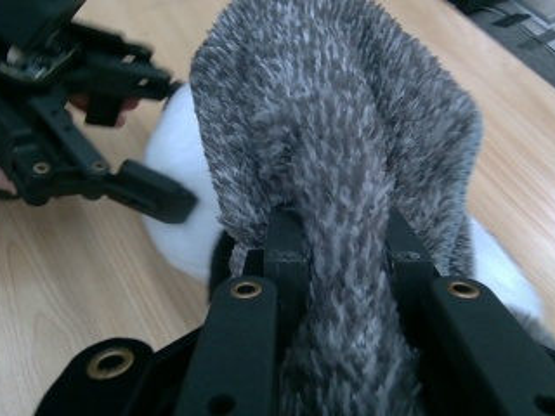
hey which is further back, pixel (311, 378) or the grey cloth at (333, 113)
The grey cloth at (333, 113)
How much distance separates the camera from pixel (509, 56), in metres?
0.370 metres
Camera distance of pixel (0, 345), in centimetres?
24.1 centimetres
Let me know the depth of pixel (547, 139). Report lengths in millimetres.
320 millimetres
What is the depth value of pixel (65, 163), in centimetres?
17.9 centimetres
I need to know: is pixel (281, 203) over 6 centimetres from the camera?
Yes
